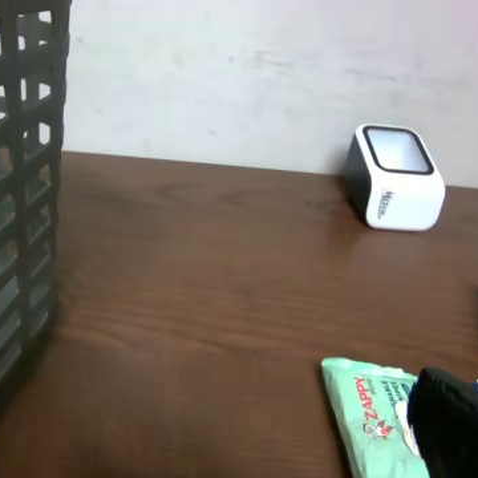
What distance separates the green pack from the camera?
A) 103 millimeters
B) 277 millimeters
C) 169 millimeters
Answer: B
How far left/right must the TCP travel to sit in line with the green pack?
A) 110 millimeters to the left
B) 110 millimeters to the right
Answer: B
